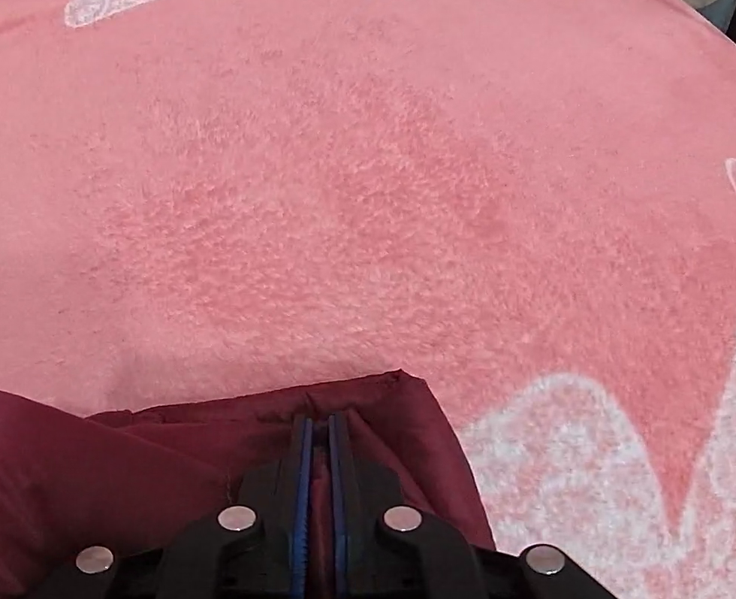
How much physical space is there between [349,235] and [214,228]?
1.97 inches

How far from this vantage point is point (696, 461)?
0.14 meters

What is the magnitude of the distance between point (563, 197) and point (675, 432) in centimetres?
10.8

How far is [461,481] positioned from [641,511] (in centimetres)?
7.5

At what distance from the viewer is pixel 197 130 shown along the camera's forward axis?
7.34 inches

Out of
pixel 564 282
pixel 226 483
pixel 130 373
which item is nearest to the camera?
pixel 226 483

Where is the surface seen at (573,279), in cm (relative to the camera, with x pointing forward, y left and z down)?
(16.7, -8.0, -0.8)

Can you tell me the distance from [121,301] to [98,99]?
129 mm

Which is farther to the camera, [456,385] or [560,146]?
[560,146]

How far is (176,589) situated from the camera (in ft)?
0.18

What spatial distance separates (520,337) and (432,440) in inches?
2.09

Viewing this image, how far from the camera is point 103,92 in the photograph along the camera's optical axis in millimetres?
198

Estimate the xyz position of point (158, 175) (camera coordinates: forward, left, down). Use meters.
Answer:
(0.174, 0.086, -0.053)

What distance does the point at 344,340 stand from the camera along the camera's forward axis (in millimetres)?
148

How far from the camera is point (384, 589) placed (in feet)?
0.21

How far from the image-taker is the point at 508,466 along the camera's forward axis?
0.13 metres

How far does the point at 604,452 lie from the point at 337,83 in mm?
195

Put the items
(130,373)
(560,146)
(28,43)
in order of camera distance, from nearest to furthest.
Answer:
(130,373) < (560,146) < (28,43)

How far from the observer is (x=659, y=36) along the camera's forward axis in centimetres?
29.2

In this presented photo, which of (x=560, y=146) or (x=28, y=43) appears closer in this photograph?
(x=560, y=146)

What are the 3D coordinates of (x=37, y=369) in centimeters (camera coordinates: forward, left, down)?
(13.1, 11.6, 2.4)

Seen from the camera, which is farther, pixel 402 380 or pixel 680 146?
pixel 680 146

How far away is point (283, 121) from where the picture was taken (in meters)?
0.19
